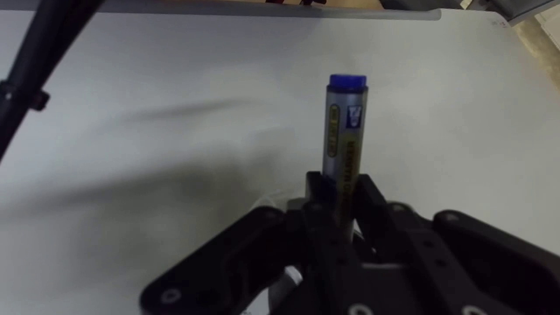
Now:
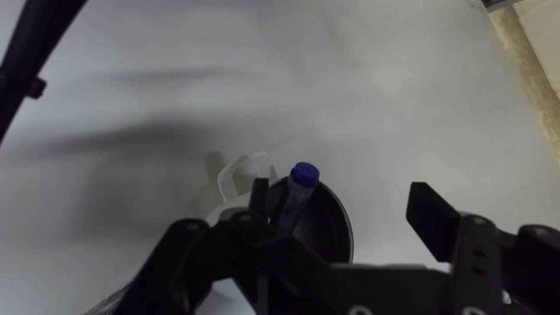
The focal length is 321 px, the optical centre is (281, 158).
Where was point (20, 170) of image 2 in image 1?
[26, 272]
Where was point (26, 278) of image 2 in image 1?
out of view
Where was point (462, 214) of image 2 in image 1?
on the gripper
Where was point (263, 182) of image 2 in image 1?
on the gripper
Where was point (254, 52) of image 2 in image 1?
[269, 105]
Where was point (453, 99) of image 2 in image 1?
[487, 123]
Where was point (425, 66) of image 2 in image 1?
[450, 93]
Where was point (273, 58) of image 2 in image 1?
[289, 109]
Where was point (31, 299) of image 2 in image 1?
out of view
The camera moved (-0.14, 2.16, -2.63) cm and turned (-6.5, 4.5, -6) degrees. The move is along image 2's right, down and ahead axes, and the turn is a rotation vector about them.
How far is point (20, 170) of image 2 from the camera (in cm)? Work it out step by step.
Same point in image 1: (26, 272)
Lens distortion: small
With the camera's turn undone = (26, 272) rotated by (6.5, -4.5, 6) degrees = (-19, 210)
Shift in y = 210 - 170 = 40 px
Pixels from centre = 210 - 158 = 52 px
Depth = (focal length * move down - pixels from centre * move ahead) / shift = (321 * 2.16 - 52 * (-2.63)) / 40 = (693.36 - (-136.76)) / 40 = 830.12 / 40 = 20.8 cm
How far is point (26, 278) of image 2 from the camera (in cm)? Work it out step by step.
Same point in image 1: out of view, so can't triangulate
Estimated depth ~ 20.1 cm
